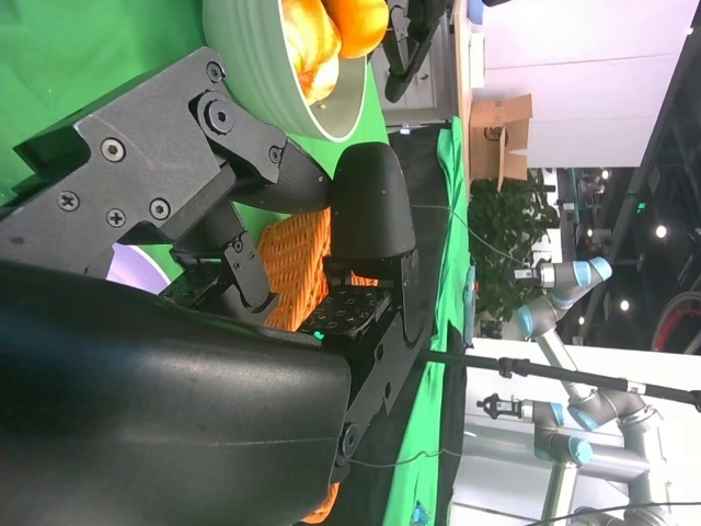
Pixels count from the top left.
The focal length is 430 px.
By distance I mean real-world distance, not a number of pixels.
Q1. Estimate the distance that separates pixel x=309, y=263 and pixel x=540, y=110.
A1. 253.8 cm.

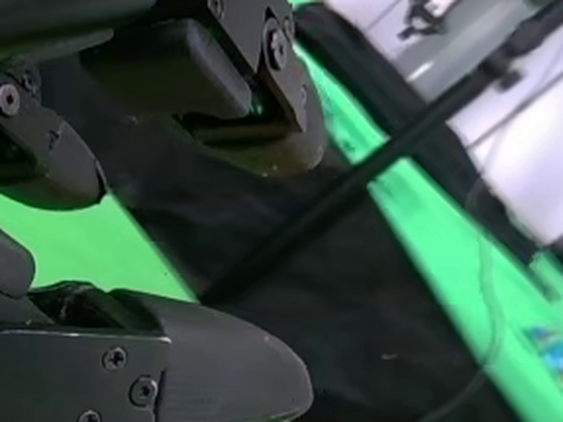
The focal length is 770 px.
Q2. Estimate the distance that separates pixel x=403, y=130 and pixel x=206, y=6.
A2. 66.6 cm.

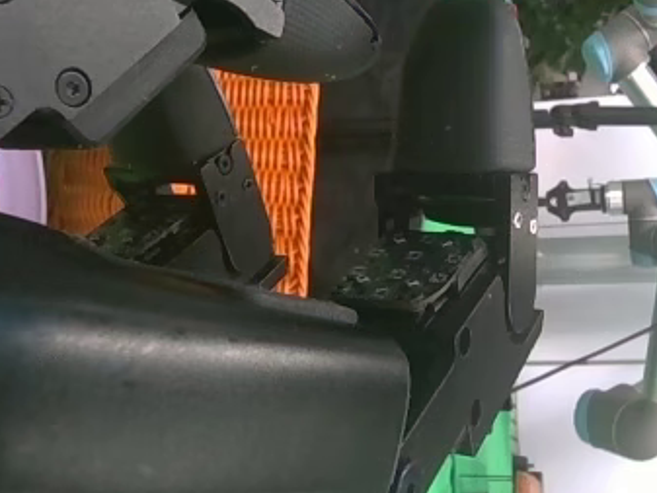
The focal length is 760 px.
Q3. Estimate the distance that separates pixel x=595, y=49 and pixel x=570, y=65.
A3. 294.2 cm.

